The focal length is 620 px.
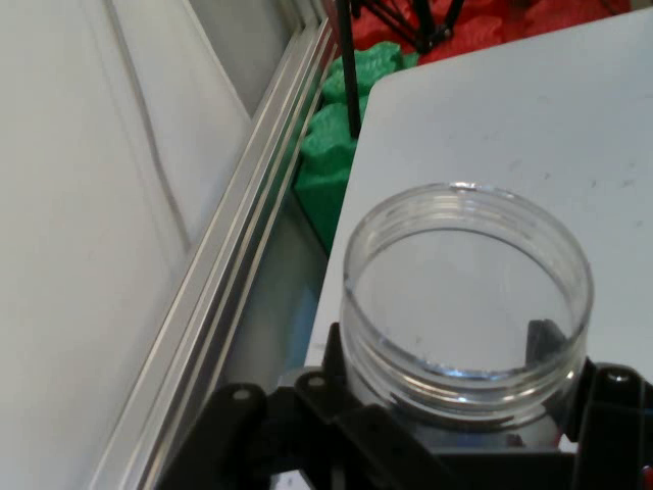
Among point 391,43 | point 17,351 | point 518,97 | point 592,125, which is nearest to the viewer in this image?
point 17,351

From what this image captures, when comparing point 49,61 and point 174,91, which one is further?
point 174,91

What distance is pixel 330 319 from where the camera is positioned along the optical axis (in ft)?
1.675

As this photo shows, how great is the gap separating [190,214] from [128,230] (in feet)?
0.344

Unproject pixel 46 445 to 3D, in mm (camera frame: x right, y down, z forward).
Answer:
(-224, 160, 498)

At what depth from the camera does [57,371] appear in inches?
20.73

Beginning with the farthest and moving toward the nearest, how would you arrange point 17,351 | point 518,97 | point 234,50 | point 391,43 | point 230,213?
point 391,43 > point 234,50 > point 230,213 > point 518,97 > point 17,351

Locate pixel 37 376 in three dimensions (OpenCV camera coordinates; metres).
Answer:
(-0.235, 0.106, 0.507)

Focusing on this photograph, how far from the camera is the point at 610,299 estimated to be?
0.428 m

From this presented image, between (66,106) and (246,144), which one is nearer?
(66,106)

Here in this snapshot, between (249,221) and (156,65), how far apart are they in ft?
0.680

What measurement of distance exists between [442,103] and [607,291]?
0.325 metres

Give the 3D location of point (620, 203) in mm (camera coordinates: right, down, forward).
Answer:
(229, -33, 485)

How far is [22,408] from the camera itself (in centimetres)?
48.9

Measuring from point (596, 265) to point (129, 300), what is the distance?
428 millimetres

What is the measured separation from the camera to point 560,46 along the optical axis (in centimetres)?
68.0

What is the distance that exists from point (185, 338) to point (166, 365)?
0.102 feet

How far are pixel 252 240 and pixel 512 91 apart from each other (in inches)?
12.70

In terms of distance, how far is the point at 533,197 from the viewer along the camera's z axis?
527 millimetres

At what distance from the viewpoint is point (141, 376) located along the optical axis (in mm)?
556

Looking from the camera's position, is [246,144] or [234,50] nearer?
[246,144]

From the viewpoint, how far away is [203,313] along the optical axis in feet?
1.925

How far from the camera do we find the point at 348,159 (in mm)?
826
